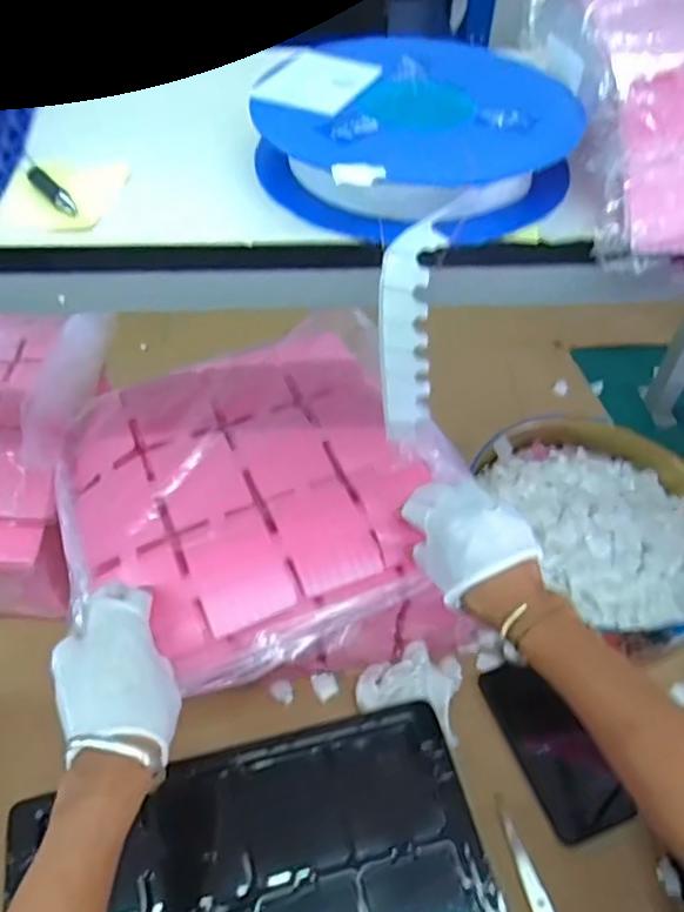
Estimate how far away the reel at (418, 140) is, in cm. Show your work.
Edges: (252, 123), (586, 123)
Real span ≈ 22.1 cm
Apparent span = 586 − 252 = 334 px
Focal length ≈ 670 px
Depth = focal length × real span ÷ apparent span = 670 × 22.1 ÷ 334 = 44.3 cm
